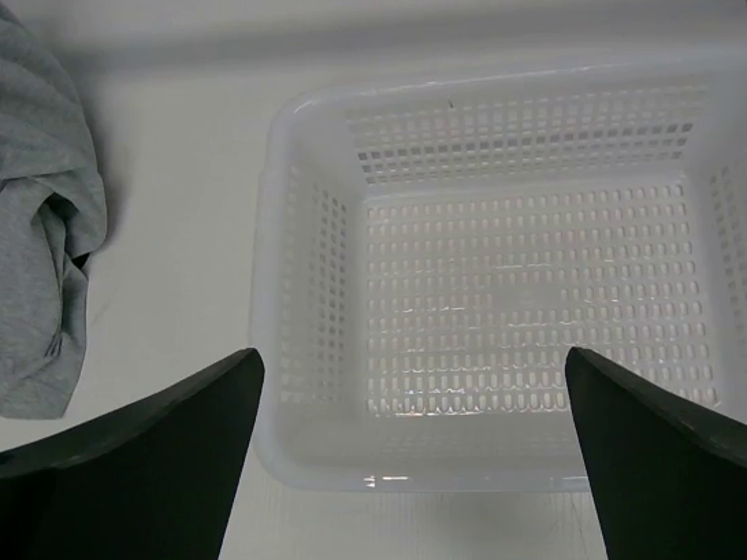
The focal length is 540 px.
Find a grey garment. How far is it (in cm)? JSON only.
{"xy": [25, 240], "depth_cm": 42.5}
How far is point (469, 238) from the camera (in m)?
0.435
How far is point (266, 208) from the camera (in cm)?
35.3
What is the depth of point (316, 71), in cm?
50.4
